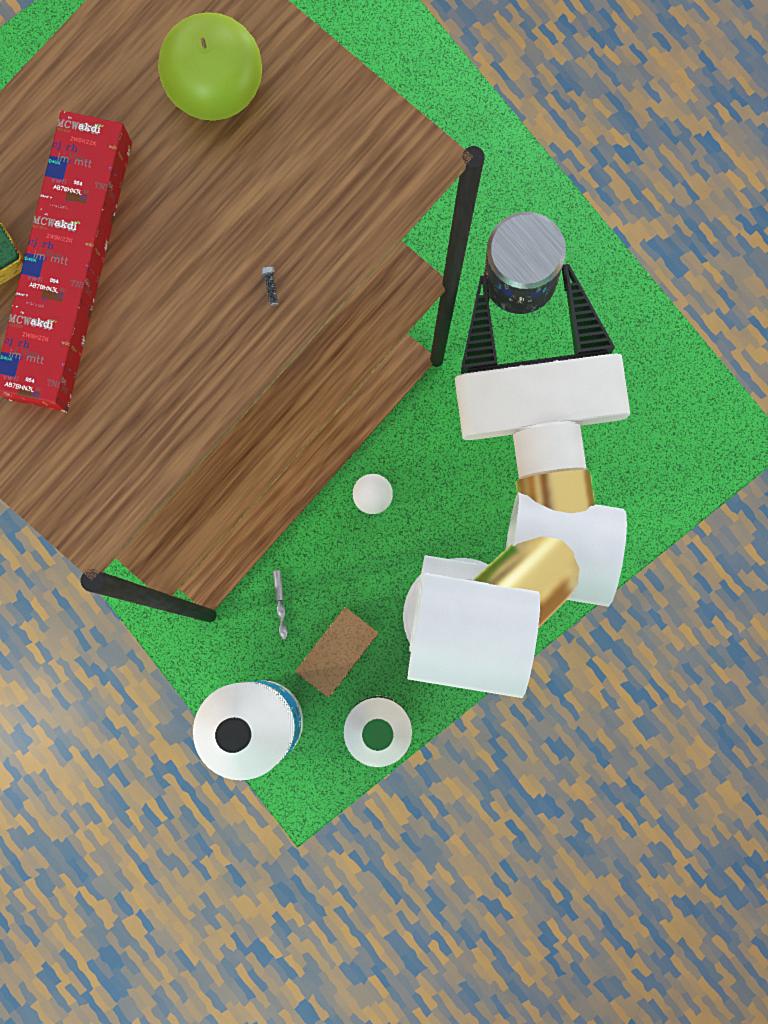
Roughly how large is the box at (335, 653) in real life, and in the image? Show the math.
Physical size ≈ 8.5 cm
Edges: (312, 684), (361, 620)
Size in pixels = sqrt((361 - 312)^2 + (684 - 620)^2) = 81 px
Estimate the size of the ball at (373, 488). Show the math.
Physical size ≈ 4.2 cm
Edges: (373, 474), (373, 513)
Size in pixels = 513 - 474 = 39 px
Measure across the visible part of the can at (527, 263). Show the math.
Physical size ≈ 7.2 cm
Edges: (486, 253), (560, 272)
Size in pixels = sqrt((560 - 486)^2 + (272 - 253)^2) = 76 px
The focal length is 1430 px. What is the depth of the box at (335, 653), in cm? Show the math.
Distance = focal length * physical size / size in pixels = 1430 * 8.5 / 81 = 150.1 cm
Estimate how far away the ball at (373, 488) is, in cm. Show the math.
Distance = focal length * physical size / size in pixels = 1430 * 4.2 / 39 = 154.0 cm
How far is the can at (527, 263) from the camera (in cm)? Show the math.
Distance = focal length * physical size / size in pixels = 1430 * 7.2 / 76 = 135.5 cm
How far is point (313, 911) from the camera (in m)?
2.286
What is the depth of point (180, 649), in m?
1.548
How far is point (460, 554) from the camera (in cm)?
156.0
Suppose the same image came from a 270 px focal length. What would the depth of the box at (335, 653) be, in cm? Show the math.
Distance = focal length * physical size / size in pixels = 270 * 8.5 / 81 = 28.3 cm
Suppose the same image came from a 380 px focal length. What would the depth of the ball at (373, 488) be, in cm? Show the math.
Distance = focal length * physical size / size in pixels = 380 * 4.2 / 39 = 40.9 cm
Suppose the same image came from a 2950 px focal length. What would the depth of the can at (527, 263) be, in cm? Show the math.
Distance = focal length * physical size / size in pixels = 2950 * 7.2 / 76 = 279.5 cm
